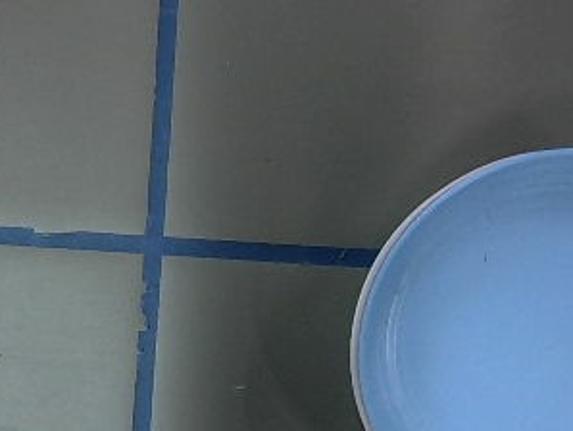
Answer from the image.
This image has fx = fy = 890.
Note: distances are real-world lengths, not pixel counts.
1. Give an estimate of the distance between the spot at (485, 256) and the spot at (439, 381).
7.1 centimetres
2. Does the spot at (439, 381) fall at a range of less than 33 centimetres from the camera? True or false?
false
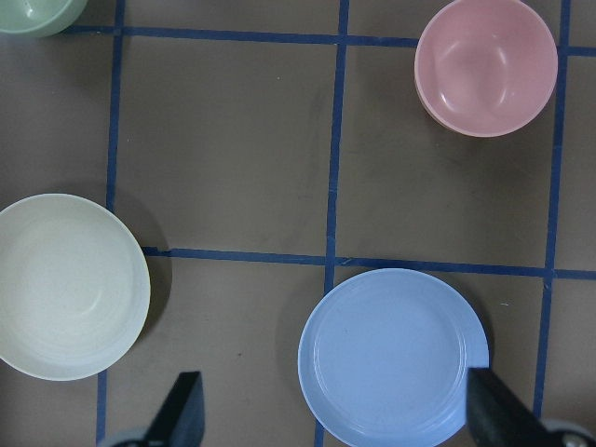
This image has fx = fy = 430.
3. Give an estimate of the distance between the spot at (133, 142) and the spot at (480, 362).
44.8 centimetres
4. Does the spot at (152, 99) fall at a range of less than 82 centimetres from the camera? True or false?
true
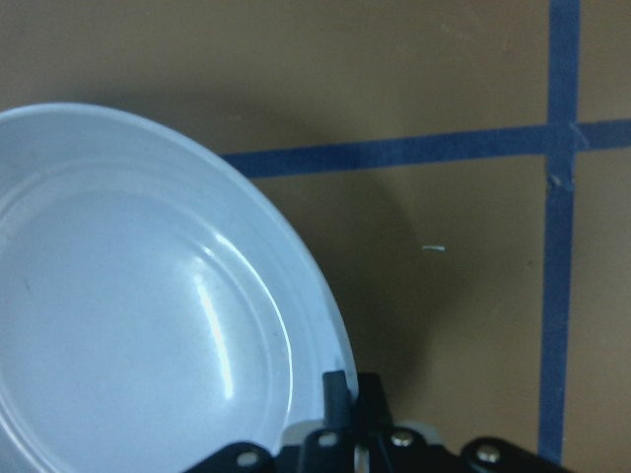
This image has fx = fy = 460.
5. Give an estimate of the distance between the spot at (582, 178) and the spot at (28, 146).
20.5 centimetres
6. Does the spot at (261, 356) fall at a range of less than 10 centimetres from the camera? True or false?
false
